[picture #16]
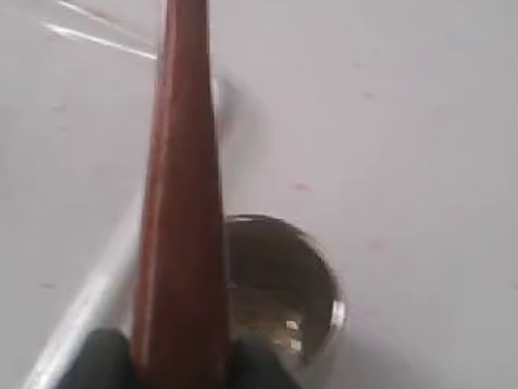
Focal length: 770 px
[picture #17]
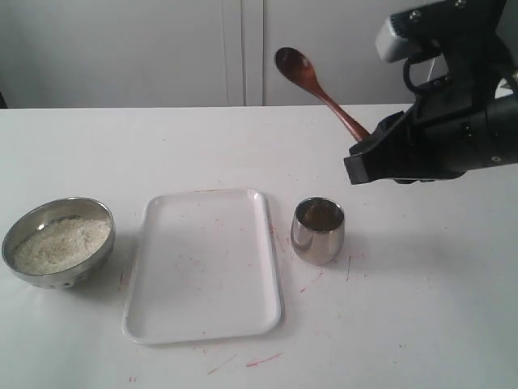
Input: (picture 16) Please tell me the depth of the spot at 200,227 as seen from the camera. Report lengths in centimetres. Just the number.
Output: 11.2
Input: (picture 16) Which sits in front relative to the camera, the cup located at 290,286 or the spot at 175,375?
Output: spot at 175,375
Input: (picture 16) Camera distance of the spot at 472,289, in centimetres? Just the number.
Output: 39.8
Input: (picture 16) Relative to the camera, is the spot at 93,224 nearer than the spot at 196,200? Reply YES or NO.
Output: NO
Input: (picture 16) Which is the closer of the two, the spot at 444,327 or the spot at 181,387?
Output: spot at 181,387
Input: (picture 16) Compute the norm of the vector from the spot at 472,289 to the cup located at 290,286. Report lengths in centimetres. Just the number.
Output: 10.8
